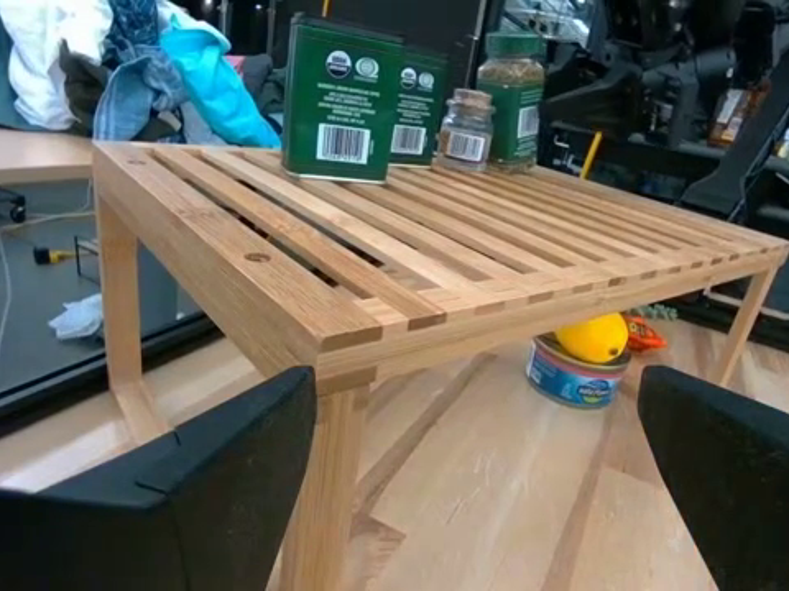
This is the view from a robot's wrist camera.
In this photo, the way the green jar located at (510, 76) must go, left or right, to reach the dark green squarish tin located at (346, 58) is left.
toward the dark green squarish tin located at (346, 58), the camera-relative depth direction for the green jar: closer
